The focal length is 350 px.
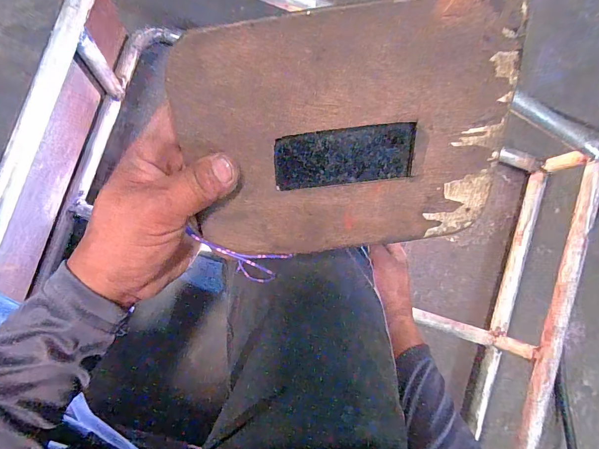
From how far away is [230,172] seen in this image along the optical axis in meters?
0.212

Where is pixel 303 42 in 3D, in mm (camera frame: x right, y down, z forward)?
(1, -102, 198)

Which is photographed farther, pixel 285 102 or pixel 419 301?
pixel 419 301

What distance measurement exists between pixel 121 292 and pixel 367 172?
184mm

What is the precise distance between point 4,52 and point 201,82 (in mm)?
602

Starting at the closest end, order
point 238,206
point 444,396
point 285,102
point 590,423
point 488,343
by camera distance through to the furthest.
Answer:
1. point 285,102
2. point 238,206
3. point 444,396
4. point 488,343
5. point 590,423

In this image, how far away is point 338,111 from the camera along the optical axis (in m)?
0.221

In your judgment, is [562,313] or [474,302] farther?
[474,302]

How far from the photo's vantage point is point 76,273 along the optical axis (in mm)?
198

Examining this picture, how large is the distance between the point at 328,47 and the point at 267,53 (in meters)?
0.035

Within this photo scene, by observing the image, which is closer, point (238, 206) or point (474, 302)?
point (238, 206)

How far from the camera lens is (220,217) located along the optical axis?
0.244 m

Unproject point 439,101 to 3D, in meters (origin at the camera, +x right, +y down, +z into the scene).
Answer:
(0.086, -0.076, 0.225)

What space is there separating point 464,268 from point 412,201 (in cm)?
47.4

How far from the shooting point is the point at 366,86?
0.215m

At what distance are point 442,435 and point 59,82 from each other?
569 millimetres

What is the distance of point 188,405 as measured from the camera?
0.547 meters

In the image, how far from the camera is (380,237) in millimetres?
272

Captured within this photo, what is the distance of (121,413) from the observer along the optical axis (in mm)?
503

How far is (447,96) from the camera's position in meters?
0.224

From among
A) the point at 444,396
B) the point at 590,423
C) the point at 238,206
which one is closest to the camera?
the point at 238,206

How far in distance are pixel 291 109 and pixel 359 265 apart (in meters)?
0.181

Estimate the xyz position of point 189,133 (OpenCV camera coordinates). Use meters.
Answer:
(-0.069, -0.056, 0.211)
